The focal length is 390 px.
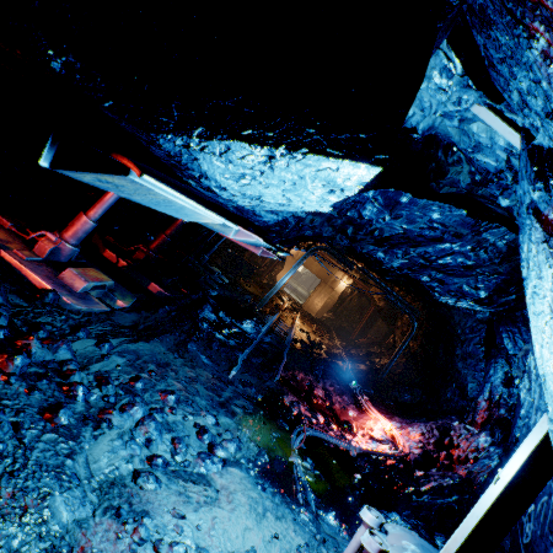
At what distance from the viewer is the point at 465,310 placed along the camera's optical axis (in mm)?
9889

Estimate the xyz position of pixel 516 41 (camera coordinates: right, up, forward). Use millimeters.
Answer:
(726, 702, 1223)

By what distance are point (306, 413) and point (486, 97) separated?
22.9 feet

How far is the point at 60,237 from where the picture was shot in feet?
18.8

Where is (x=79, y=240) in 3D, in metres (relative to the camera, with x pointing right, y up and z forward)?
(-2.82, 0.49, 5.86)

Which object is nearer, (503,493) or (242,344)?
(503,493)

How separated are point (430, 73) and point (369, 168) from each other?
946 mm

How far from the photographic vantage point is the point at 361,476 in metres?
6.94

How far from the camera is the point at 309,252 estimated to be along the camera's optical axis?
14.6 meters

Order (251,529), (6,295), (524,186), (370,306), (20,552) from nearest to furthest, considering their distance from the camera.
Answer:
1. (524,186)
2. (20,552)
3. (251,529)
4. (6,295)
5. (370,306)

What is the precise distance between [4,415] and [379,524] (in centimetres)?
361

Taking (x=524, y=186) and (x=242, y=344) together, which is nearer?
(x=524, y=186)

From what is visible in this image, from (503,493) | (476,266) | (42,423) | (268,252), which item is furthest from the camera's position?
(268,252)

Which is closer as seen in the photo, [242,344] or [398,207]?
[398,207]

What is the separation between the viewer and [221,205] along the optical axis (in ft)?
15.9

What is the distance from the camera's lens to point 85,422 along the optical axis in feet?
11.4

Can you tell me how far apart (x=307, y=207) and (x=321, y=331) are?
65.8 ft

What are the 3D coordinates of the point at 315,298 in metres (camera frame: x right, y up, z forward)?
(2.74, -1.58, 27.23)

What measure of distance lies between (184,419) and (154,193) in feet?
11.6

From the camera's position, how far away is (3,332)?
12.3 ft

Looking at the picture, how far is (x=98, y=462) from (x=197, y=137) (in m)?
2.88

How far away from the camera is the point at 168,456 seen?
392 cm

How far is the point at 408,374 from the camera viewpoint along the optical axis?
46.8ft
